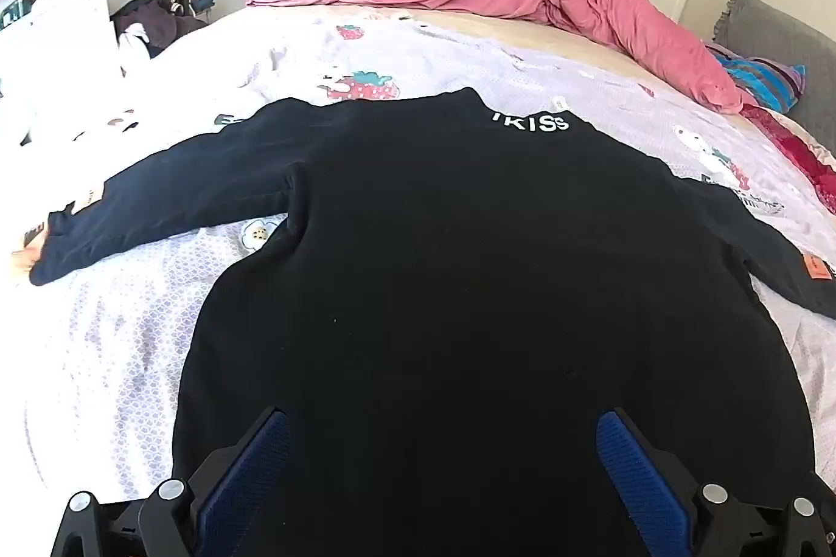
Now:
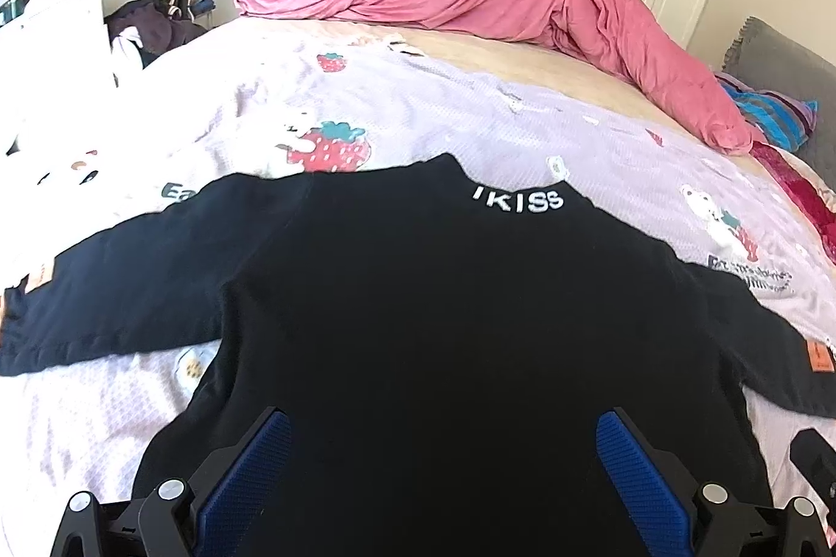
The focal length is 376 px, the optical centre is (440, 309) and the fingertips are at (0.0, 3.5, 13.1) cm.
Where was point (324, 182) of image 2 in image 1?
[366, 106]
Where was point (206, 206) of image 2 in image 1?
[263, 121]
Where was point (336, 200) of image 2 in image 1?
[377, 118]
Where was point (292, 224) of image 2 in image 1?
[345, 131]
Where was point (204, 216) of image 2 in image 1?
[262, 128]
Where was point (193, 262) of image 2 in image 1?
[257, 159]
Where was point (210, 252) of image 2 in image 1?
[272, 151]
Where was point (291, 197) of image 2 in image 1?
[337, 117]
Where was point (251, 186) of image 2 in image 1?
[303, 108]
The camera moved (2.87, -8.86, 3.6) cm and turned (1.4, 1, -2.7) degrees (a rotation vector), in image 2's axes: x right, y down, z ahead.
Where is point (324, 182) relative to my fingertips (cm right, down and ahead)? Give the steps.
Same point in image 1: (366, 106)
Lens distortion: too large to triangulate
Depth: about 29.3 cm
Right of the camera: about -9.8 cm
Down from the camera: about -10.7 cm
From the fingertips = (right, down, depth) - fingertips = (-9.8, -10.7, 29.3) - (0.0, 3.5, 13.1) = (-9.8, -14.2, 16.2) cm
Is that point where the fingertips would close? no
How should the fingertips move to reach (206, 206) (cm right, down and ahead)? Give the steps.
Same point in image 1: (263, 121)
Lens distortion: too large to triangulate
Depth: about 24.7 cm
Right of the camera: about -18.5 cm
Down from the camera: about -8.2 cm
From the fingertips = (right, down, depth) - fingertips = (-18.5, -8.2, 24.7) - (0.0, 3.5, 13.1) = (-18.5, -11.7, 11.6) cm
Is that point where the fingertips would close? no
